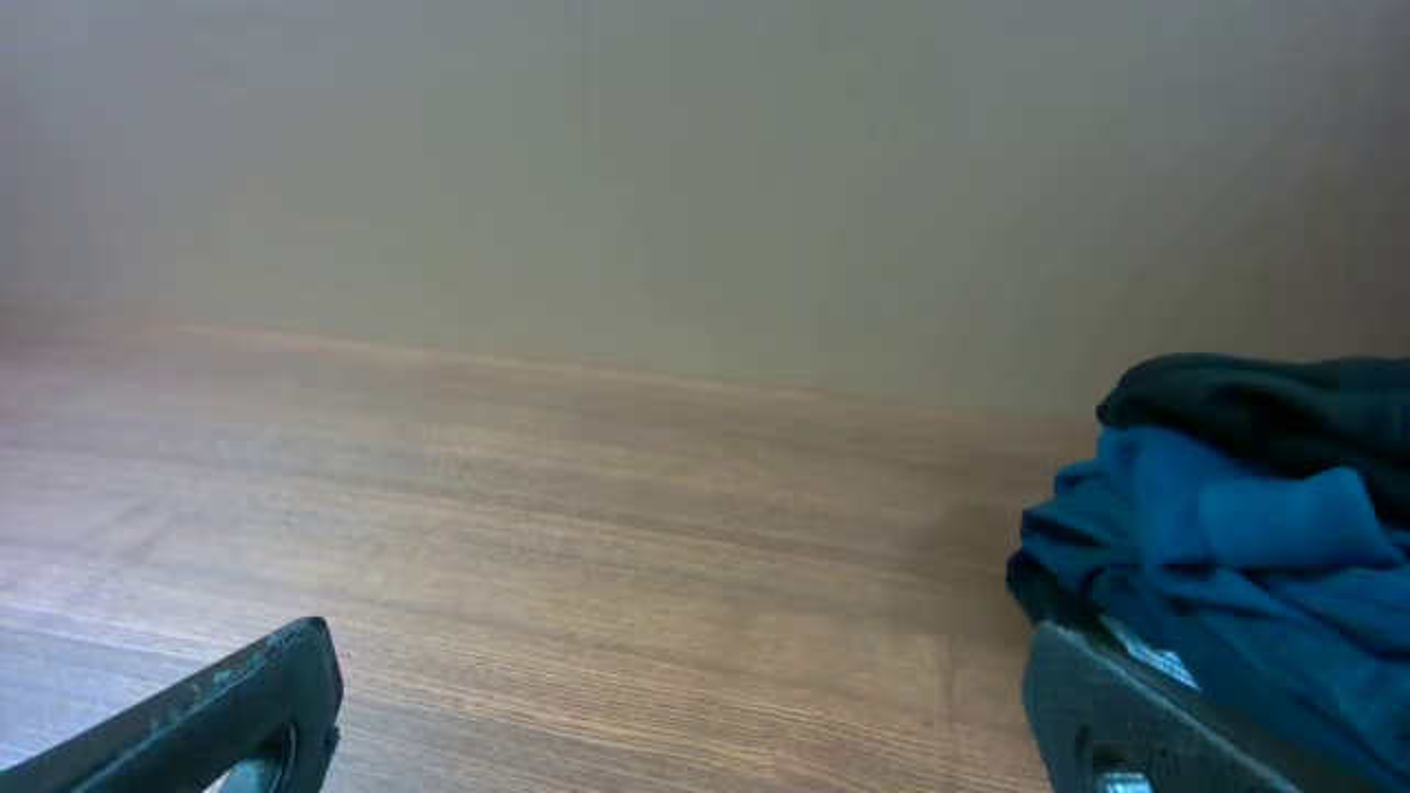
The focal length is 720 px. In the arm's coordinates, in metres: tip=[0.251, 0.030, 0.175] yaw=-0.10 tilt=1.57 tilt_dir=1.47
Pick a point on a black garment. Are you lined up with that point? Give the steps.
Black garment: pixel (1305, 419)
Where the gripper would land if lowered vertically: below the picture
Offset right in the picture: about 0.248 m
Offset up in the picture: about 0.188 m
Picture right, in the arm's axes = (cos(yaw), sin(yaw)) = (cos(-0.10), sin(-0.10)) = (0.995, -0.100)
Picture up, in the arm's axes = (-sin(yaw), cos(yaw)) = (0.100, 0.995)
Move = offset right * picture right + offset up * picture up = 0.248 * (0.995, -0.100) + 0.188 * (0.100, 0.995) = (0.266, 0.162) m
Target = tip + move = (0.251, 0.030) + (0.266, 0.162) = (0.517, 0.192) m
Distance to move = sqrt(0.266^2 + 0.162^2) = 0.311 m
Lined up (within 0.02 m)? 0.311 >= 0.02, so no
